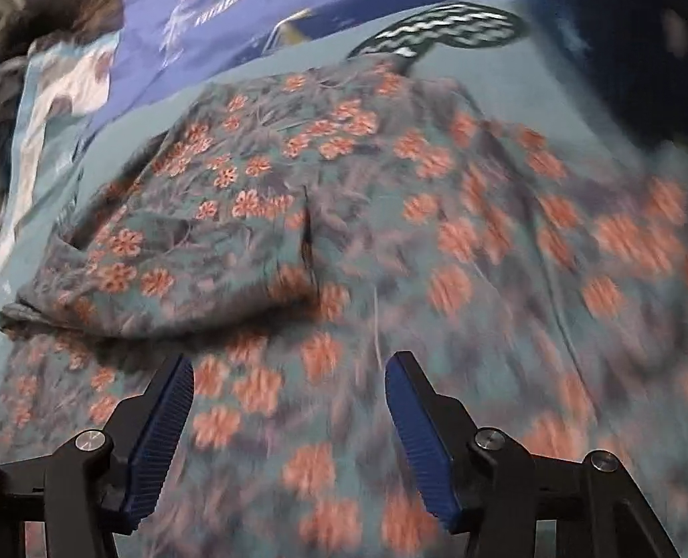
The spot at pixel (x=435, y=423) is at a depth of 0.086 meters.
The spot at pixel (x=304, y=93) is at a depth of 0.272 meters.
The spot at pixel (x=409, y=540) is at a depth of 0.106 meters.
